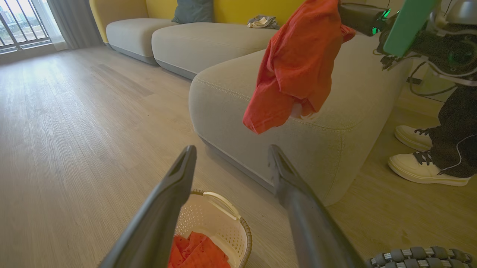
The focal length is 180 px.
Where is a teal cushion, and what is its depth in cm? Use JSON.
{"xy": [194, 10], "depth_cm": 159.8}
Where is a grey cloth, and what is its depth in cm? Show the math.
Location: (270, 24)
Opposite edges: (248, 20), (277, 22)
Span in pixels = √((277 - 248)² + (22 - 20)²) = 29 px
Actual span ≈ 19.1 cm
Depth = focal length × actual span / span in pixels = 180 × 19.1 / 29 = 118.6 cm
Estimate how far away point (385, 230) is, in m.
0.53
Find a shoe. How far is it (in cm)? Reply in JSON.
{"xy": [413, 166], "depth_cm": 66.5}
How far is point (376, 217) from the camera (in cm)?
56.8
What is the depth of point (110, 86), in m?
1.40
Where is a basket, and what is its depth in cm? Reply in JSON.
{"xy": [206, 218], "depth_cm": 50.5}
